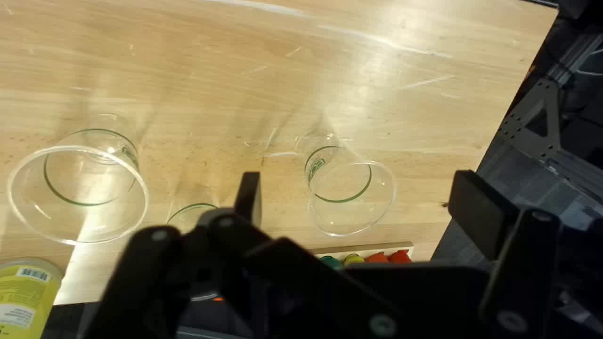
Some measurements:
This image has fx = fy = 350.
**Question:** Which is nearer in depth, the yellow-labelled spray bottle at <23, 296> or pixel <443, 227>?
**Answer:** The yellow-labelled spray bottle at <23, 296>.

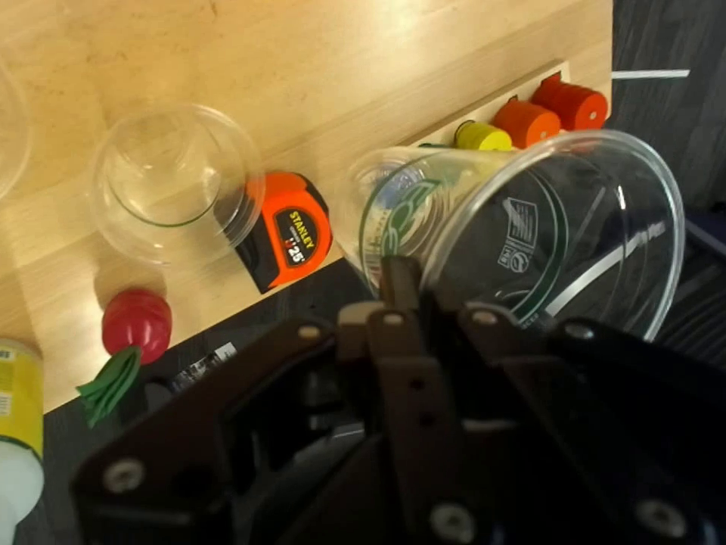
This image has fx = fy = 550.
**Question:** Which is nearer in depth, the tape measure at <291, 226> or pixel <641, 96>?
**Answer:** The tape measure at <291, 226>.

